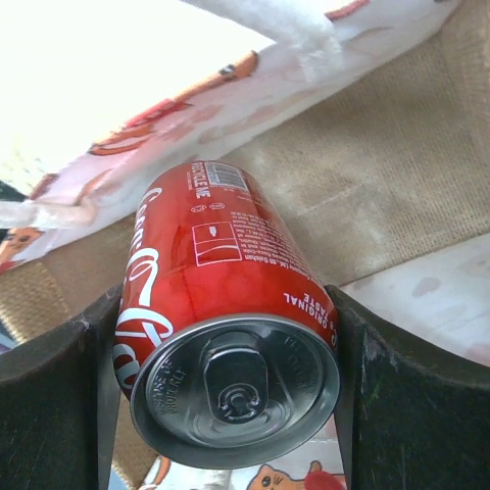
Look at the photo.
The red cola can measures 5.7 cm across.
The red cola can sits 9.1 cm from the camera.
